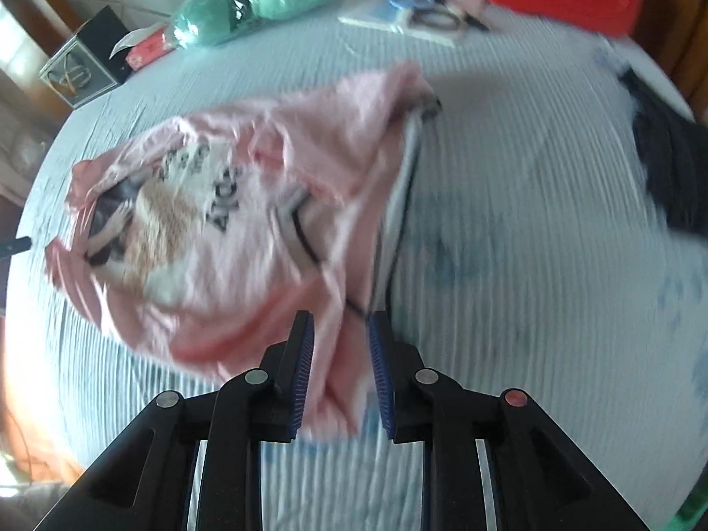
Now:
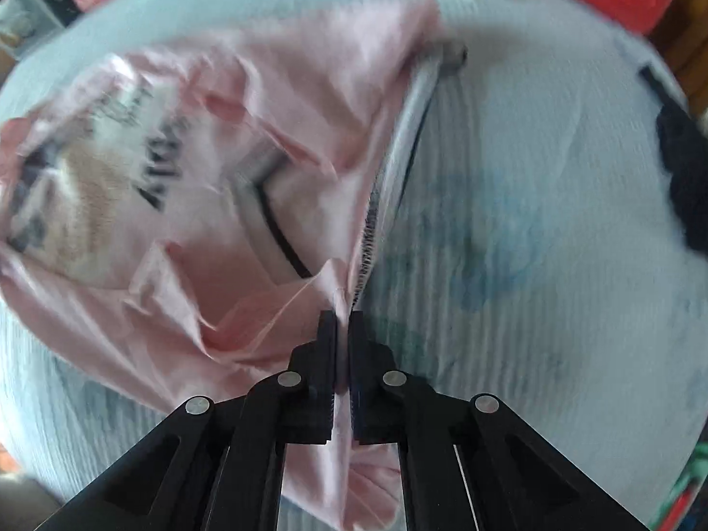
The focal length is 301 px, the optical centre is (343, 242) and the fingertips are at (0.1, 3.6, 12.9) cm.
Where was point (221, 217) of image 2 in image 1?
[268, 236]
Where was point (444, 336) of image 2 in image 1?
[422, 312]
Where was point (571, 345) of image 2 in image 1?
[537, 322]
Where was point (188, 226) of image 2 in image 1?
[244, 242]
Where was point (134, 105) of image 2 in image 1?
[198, 156]
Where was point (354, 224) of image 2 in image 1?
[356, 235]
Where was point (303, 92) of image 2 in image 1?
[322, 147]
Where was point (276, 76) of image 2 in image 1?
[302, 137]
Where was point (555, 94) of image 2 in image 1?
[523, 119]
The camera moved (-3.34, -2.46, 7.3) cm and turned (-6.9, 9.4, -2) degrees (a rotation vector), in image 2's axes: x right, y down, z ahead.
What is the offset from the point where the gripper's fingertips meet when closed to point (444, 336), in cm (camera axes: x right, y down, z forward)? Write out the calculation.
Same point in image 1: (422, 312)
Lens distortion: small
With the camera's turn undone = (422, 312) rotated by (6.9, -9.4, 2) degrees = (368, 275)
Disparity in x = 368 − 444 = -76 px
Pixels from centre = 368 − 343 = 25 px
Depth = (focal length × move right − pixels from centre × move ahead) / disparity = (301 × (-3.34) − 25 × 7.3) / (-76) = (-1005.34 − 182.5) / (-76) = -1187.84 / (-76) = 15.6 cm
Right of the camera ≈ 5.7 cm
Down from the camera ≈ 5.3 cm
Offset = (right, down, depth) − fingertips = (5.7, 5.3, 15.6) − (0.1, 3.6, 12.9) = (5.6, 1.7, 2.7) cm
Between the fingers? no
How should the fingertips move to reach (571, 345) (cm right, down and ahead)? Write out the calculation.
Same point in image 1: (537, 322)
Lens distortion: too large to triangulate
Estimated depth ≈ 14.4 cm
Right of the camera ≈ 14.8 cm
Down from the camera ≈ 6.7 cm
Offset = (right, down, depth) − fingertips = (14.8, 6.7, 14.4) − (0.1, 3.6, 12.9) = (14.7, 3.1, 1.5) cm
Between the fingers? no
